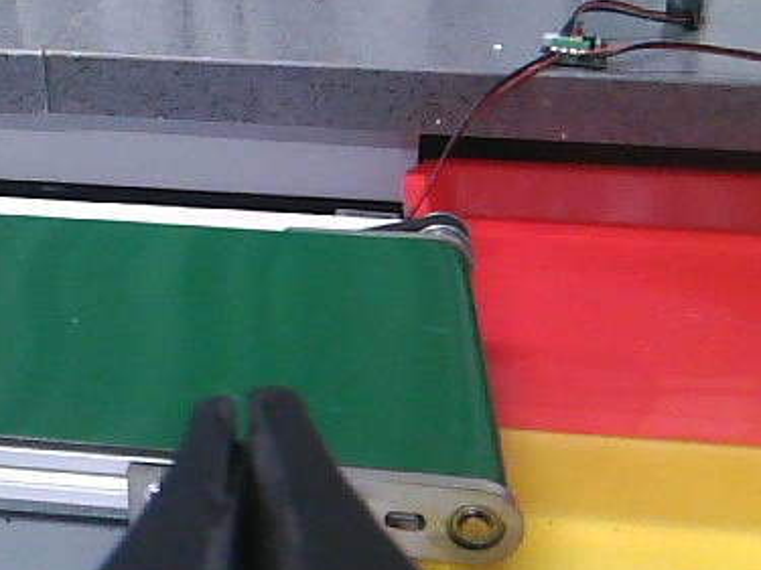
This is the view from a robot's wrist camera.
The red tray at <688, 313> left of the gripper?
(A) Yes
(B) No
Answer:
(B) No
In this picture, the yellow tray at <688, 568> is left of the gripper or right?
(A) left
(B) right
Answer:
(B) right
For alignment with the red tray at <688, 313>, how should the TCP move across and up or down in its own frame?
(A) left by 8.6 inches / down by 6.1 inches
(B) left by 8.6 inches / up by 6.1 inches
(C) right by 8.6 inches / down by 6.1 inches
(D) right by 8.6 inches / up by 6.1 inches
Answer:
(C) right by 8.6 inches / down by 6.1 inches
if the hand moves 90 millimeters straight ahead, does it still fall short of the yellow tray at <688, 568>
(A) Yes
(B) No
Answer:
(A) Yes
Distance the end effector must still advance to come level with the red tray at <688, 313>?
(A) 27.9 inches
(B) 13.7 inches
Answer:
(B) 13.7 inches
